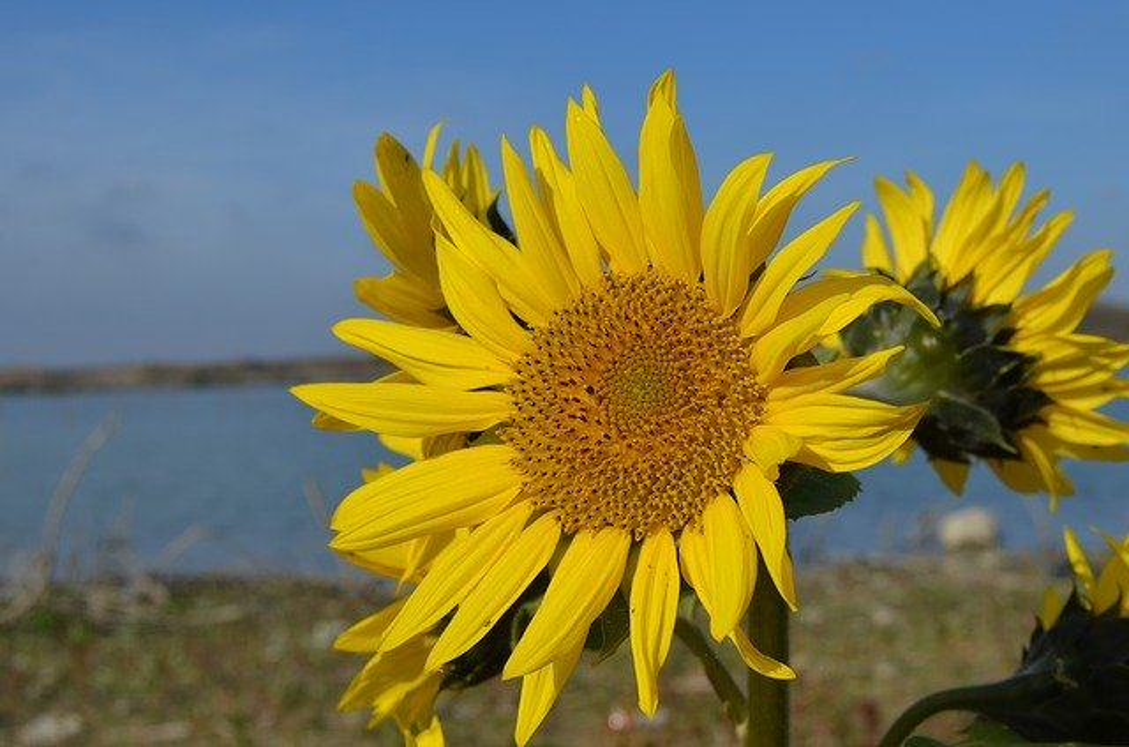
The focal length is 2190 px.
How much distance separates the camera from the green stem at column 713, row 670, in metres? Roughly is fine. 0.65 metres
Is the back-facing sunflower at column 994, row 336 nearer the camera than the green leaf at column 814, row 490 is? Nope
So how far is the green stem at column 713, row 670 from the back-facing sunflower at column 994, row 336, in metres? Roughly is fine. 0.20 metres
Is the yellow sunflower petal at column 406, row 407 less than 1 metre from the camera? Yep
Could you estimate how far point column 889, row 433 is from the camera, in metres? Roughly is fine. 0.55 metres
